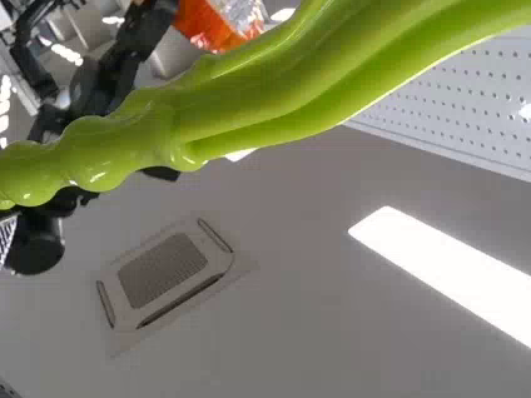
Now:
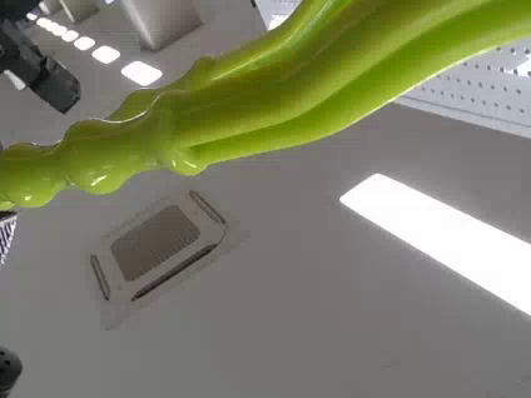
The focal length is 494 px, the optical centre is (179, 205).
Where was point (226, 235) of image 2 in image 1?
[233, 265]
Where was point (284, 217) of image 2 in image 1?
[292, 247]
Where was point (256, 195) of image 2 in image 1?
[264, 225]
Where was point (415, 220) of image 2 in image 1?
[424, 255]
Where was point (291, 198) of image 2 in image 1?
[299, 228]
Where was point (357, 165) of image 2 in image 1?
[366, 198]
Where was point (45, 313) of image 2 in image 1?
[50, 339]
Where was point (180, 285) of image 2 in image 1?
[186, 315]
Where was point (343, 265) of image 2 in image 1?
[352, 299]
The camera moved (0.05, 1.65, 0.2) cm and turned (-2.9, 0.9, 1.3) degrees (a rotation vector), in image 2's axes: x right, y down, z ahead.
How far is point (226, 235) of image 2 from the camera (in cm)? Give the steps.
Match in image 1: (233, 265)
Lens distortion: small
Corrected for the turn = (233, 265) rotated by (2.9, -0.9, -1.3) degrees = (226, 239)
Parallax in y = 239 - 235 = 4 px, too small to triangulate
Depth ≈ 285.6 cm
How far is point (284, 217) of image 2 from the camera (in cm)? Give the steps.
Match in image 1: (292, 247)
Lens distortion: small
Corrected for the turn = (292, 247) rotated by (2.9, -0.9, -1.3) degrees = (284, 219)
Parallax in y = 219 - 217 = 2 px, too small to triangulate
Depth ≈ 276.3 cm
